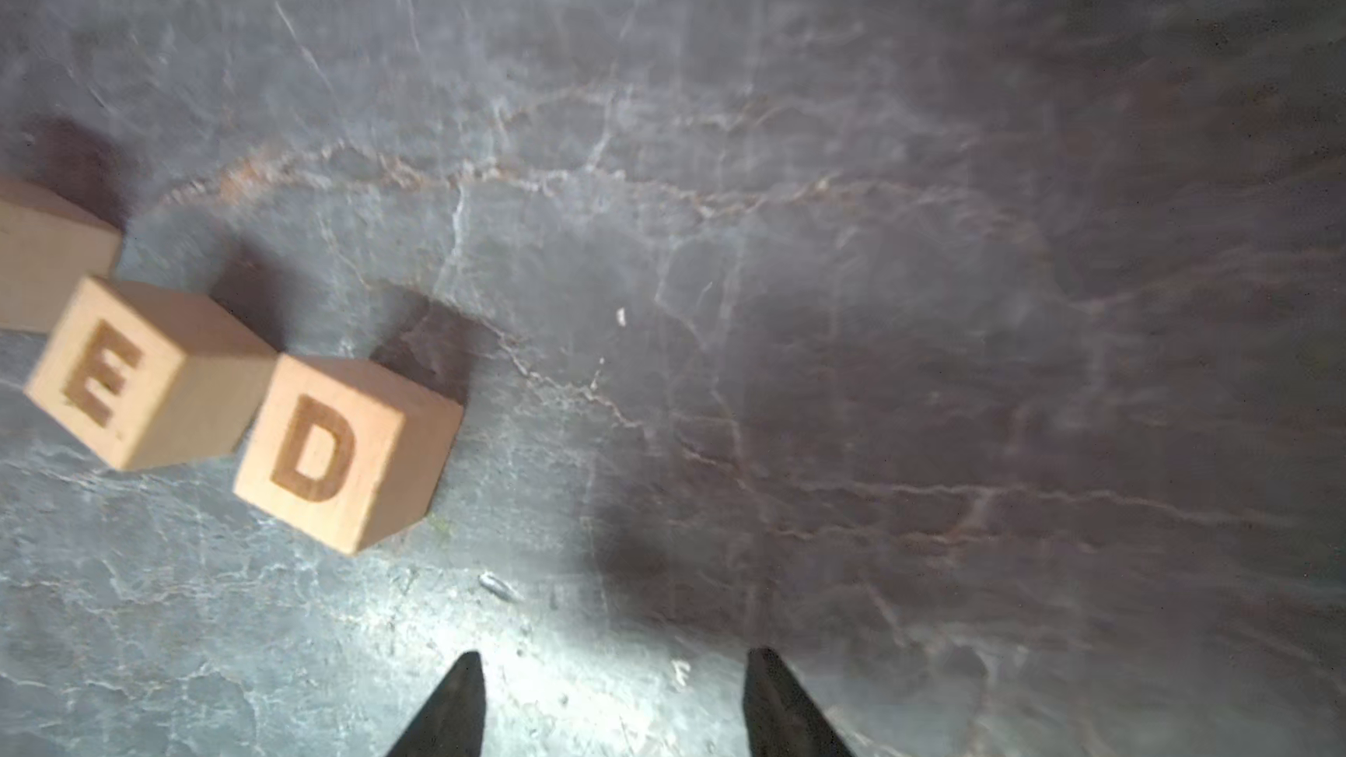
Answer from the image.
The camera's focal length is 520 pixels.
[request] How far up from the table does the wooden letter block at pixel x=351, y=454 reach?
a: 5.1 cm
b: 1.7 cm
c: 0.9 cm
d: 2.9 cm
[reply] d: 2.9 cm
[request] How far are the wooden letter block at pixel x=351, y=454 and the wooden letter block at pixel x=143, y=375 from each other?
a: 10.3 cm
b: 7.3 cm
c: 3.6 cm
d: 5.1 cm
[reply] d: 5.1 cm
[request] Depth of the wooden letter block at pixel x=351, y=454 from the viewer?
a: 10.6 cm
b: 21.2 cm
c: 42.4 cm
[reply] a: 10.6 cm
